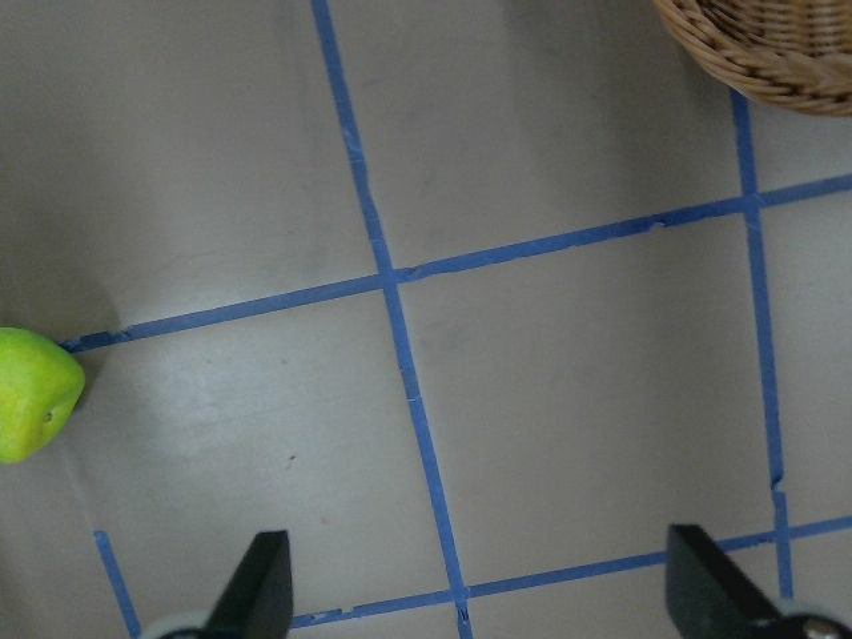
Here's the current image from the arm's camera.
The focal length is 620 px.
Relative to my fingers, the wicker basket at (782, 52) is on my right.
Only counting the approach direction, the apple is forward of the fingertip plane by 0.21 m.
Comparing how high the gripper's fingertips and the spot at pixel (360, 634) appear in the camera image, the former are higher.
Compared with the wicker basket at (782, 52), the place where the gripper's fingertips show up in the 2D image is lower.
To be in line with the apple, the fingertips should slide 0.24 m left.
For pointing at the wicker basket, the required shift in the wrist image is up.
